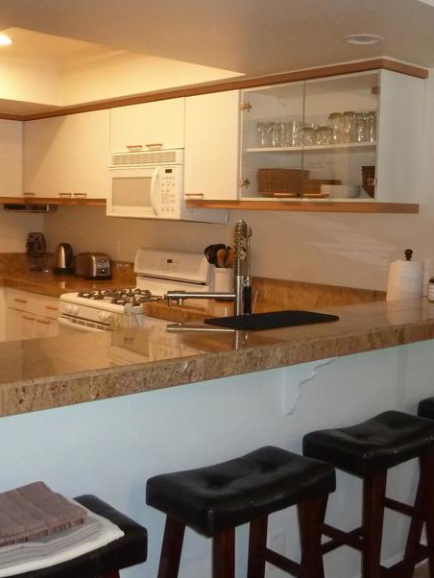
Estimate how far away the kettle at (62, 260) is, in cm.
543.4
